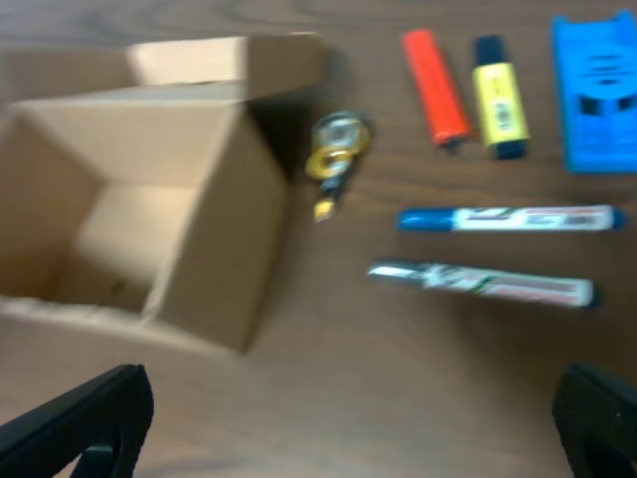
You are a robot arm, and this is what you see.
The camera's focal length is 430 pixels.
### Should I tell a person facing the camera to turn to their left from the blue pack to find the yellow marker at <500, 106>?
no

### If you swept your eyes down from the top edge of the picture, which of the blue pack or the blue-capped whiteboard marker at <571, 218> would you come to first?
the blue pack

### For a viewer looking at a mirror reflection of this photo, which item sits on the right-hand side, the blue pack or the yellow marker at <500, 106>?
the yellow marker

